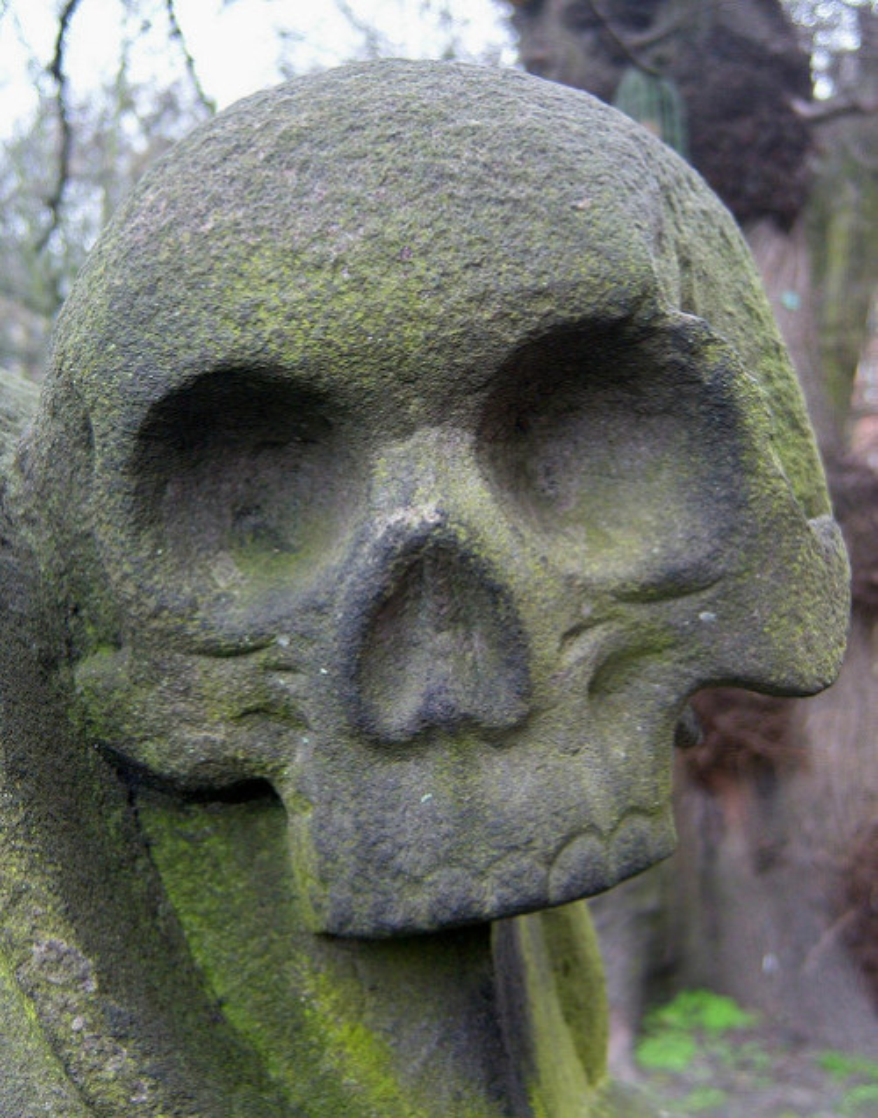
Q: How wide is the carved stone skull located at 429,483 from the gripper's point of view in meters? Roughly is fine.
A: 0.18 metres
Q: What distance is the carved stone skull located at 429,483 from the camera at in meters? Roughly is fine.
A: 0.36 metres
